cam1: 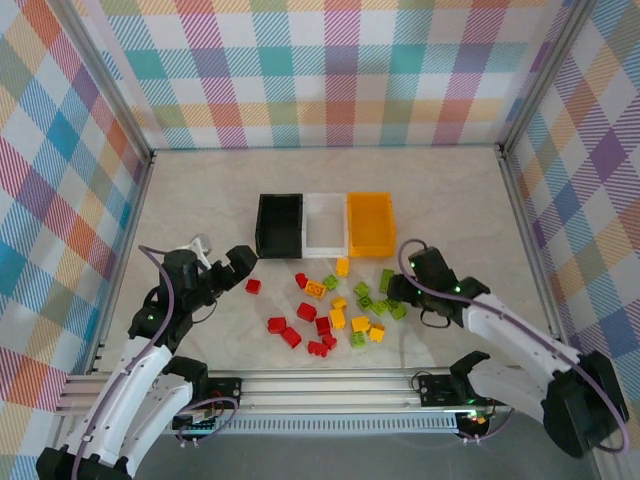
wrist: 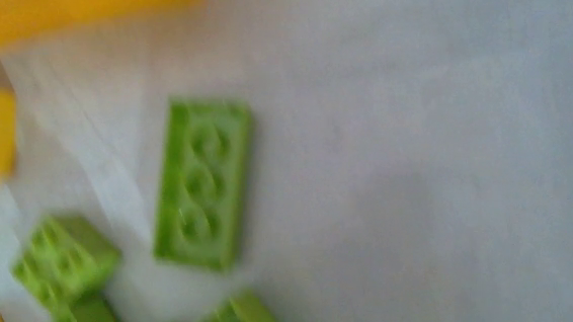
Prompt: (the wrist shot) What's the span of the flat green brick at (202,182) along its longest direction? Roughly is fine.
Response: I'd guess 6 cm.

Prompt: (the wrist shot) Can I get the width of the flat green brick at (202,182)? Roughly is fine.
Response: Approximately 3 cm.

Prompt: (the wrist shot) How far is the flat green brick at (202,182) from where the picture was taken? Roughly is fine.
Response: Close to 15 cm.

